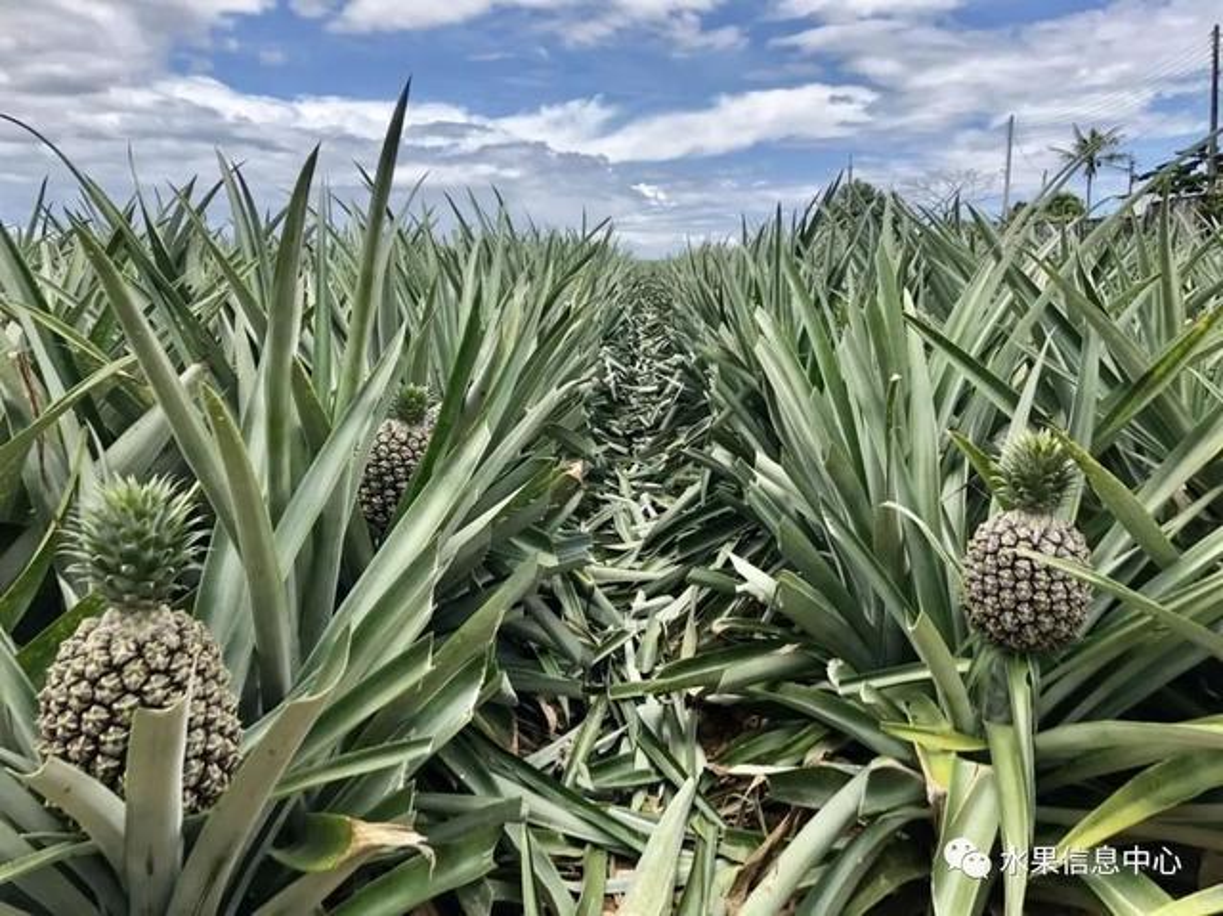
What distance is there between the unripe green pineapple at (138, 647) and the pineapple crown leaves at (136, 542)? [metres] Return JSON.
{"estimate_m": 0.076}

check: width of the pineapple crown leaves at (136, 542) < 0.11 m? Return JSON.
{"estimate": true}

Give an estimate of the overall length of the unripe green pineapple at (138, 647). [metres] Return JSON.
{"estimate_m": 0.231}

